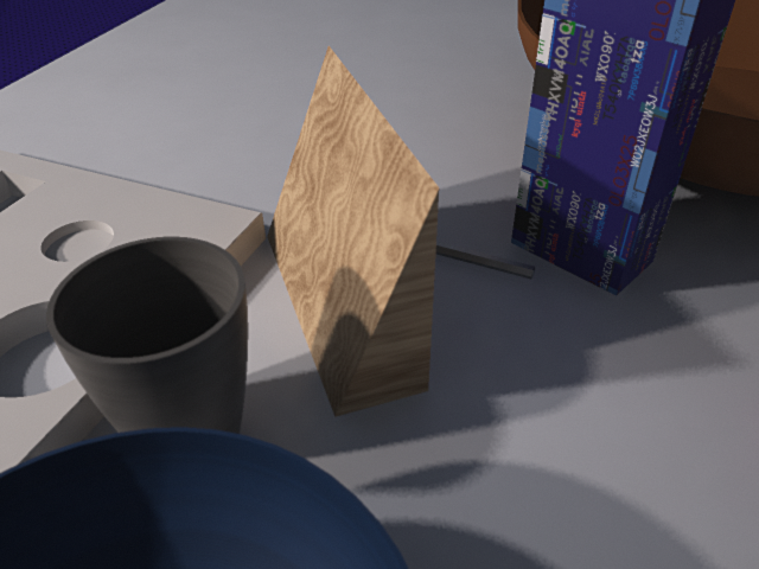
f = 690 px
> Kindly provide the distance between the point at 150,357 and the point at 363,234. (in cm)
8.3cm.
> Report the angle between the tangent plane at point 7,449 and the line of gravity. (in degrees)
90°.
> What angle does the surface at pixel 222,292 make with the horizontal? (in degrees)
84°.
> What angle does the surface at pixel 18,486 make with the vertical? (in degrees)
8°.
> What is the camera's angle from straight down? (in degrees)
50°.
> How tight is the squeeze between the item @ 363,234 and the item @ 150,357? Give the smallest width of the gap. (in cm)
3.0cm.
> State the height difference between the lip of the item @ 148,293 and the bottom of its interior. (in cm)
5.3cm.
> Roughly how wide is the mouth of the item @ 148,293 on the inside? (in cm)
4.8cm.
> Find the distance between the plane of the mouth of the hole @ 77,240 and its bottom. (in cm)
0.5cm.
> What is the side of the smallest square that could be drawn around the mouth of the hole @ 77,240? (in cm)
2.9cm.
